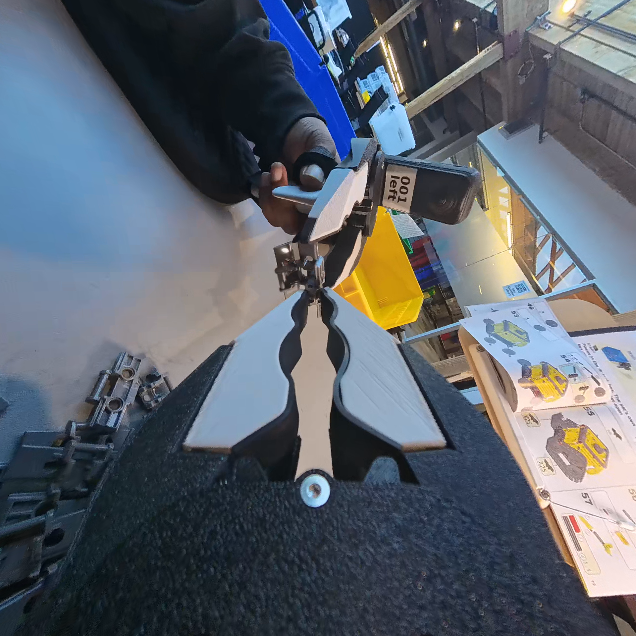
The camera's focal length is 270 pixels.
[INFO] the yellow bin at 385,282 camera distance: 63.3 cm
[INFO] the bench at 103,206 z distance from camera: 15.8 cm
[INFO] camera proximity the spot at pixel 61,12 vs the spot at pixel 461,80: the spot at pixel 61,12
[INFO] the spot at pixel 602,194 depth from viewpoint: 365.1 cm
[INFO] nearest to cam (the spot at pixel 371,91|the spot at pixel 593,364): the spot at pixel 593,364
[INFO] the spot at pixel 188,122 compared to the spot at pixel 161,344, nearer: the spot at pixel 161,344
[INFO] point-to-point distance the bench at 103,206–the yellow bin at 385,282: 55.5 cm
